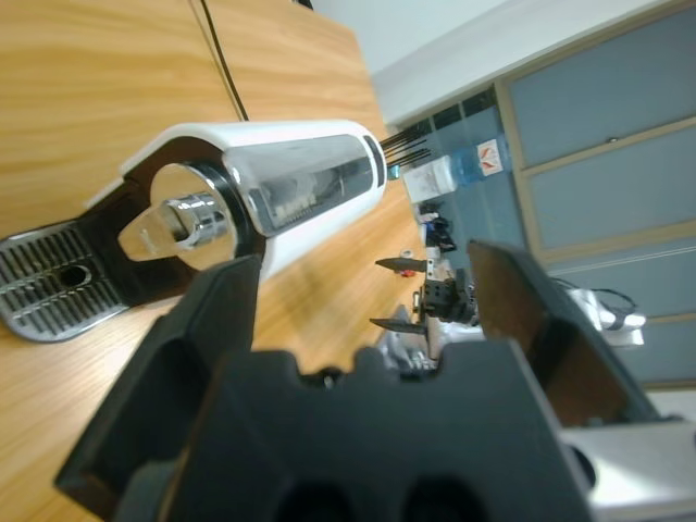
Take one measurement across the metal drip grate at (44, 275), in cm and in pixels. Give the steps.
Physical span ~ 8.2 cm
Edge pixels: (22, 234), (76, 334)
Span in pixels = sqrt((76 - 22)**2 + (334 - 234)**2) = 114 px
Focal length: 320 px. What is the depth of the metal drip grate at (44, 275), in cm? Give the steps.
Depth = focal length * physical span / span in pixels = 320 * 8.2 / 114 = 23.0 cm
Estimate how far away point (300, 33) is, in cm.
66.2
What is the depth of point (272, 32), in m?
0.58
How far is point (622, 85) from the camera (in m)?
1.60
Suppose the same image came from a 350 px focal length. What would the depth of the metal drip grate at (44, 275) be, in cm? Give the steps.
Depth = focal length * physical span / span in pixels = 350 * 8.2 / 114 = 25.2 cm
